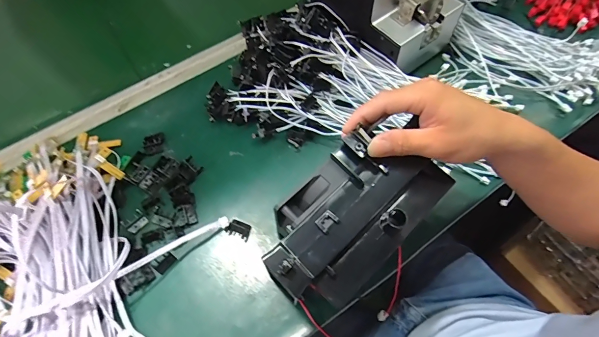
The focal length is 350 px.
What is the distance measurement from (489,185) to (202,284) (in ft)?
1.19

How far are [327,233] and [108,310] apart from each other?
25.8 cm

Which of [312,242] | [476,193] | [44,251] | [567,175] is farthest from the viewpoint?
[476,193]

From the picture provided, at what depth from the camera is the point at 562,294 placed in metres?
0.81

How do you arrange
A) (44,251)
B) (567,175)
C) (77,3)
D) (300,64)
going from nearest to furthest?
(567,175) → (44,251) → (300,64) → (77,3)

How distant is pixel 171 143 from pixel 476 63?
1.492ft

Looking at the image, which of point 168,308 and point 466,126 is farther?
point 168,308

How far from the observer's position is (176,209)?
0.43 metres

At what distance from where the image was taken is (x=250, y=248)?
1.348 feet

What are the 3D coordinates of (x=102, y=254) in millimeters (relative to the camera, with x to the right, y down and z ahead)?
(-223, 97, 394)

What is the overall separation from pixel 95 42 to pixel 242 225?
447 mm

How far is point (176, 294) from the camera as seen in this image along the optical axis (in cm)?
39.1

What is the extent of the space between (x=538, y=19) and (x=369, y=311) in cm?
52.4

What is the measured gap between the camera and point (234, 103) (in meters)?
0.49

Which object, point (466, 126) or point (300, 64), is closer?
point (466, 126)

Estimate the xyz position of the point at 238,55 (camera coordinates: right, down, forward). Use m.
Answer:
(-0.093, -0.173, 0.532)

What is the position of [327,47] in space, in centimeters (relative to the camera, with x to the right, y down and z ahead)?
(3.9, -16.6, 47.9)

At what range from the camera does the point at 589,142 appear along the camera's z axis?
0.93m

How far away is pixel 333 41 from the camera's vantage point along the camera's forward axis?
0.47 meters

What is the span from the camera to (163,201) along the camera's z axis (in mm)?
434

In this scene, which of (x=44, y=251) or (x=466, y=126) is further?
(x=44, y=251)

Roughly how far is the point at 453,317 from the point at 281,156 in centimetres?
30.6

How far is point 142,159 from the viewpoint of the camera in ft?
1.53
